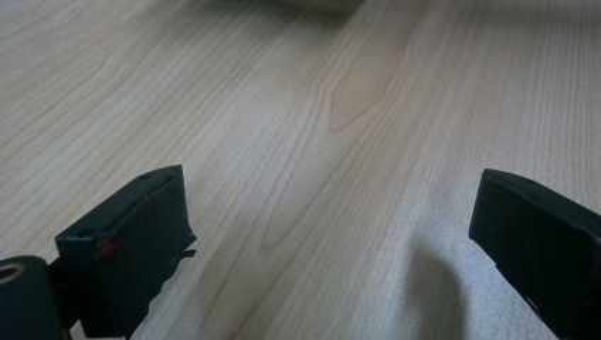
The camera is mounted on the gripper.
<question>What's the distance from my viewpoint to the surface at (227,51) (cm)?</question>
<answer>16.7 centimeters</answer>
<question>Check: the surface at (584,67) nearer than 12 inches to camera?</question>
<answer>yep</answer>
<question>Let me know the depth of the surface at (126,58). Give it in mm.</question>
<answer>166 millimeters</answer>
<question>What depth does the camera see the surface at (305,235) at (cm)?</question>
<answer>11.0 centimeters</answer>
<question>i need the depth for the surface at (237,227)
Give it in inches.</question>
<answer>4.4 inches</answer>
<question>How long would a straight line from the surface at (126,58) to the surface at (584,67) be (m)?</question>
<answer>0.239 meters</answer>
